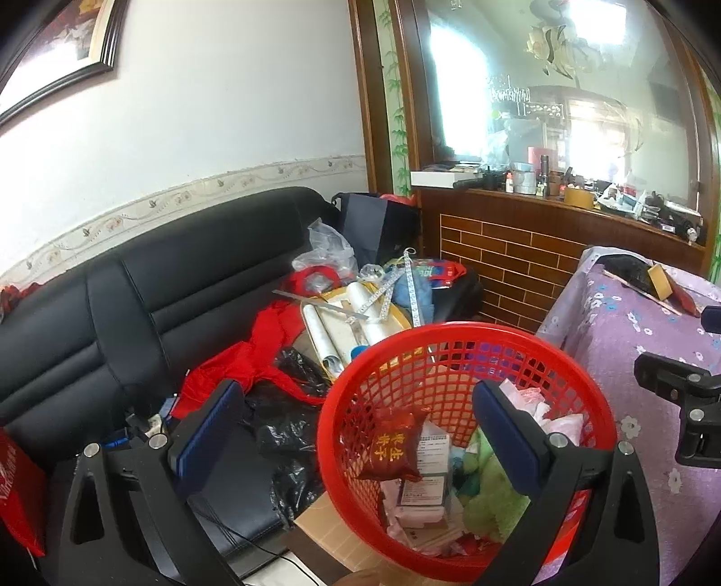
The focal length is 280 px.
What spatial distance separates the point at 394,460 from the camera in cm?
16.4

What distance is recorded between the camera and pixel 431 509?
0.463ft

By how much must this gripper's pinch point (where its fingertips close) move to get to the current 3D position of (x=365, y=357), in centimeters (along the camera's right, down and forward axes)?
(0.6, 0.7, 7.5)

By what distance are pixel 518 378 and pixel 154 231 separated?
1.02 meters

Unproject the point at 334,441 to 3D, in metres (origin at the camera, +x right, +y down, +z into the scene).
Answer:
(-0.014, 0.081, 0.145)

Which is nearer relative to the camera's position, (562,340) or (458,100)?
(562,340)

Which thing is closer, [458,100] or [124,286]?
[124,286]

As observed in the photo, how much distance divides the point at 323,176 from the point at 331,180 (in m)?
0.05

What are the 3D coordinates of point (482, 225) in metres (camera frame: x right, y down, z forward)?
(0.450, -0.275, 0.907)

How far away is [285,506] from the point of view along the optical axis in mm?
379

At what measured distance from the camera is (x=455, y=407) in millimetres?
250

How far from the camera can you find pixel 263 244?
3.015 ft

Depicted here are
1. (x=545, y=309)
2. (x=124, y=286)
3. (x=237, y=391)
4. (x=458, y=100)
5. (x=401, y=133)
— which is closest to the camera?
(x=237, y=391)

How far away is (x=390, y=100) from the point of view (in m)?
1.08

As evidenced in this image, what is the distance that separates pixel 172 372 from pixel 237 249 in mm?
456

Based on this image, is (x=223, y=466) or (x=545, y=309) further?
(x=545, y=309)

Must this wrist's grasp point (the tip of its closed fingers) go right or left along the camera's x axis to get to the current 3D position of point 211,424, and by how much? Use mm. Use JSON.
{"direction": "left", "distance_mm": 48}

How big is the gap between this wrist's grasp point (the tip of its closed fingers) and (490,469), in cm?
12.7

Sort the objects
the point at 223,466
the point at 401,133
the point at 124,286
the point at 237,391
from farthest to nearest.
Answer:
the point at 401,133 → the point at 124,286 → the point at 223,466 → the point at 237,391

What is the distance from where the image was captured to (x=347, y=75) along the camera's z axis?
3.843 feet

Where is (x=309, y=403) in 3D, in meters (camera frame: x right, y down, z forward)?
(-0.114, 0.237, 0.607)

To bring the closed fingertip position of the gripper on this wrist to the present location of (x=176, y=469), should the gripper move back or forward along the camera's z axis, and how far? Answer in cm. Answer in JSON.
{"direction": "back", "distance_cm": 7.7}

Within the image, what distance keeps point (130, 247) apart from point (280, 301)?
1.826ft

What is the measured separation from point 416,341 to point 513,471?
164 mm

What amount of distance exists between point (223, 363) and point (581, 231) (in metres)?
1.17

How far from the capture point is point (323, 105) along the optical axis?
1163 millimetres

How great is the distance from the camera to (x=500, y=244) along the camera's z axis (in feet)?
2.88
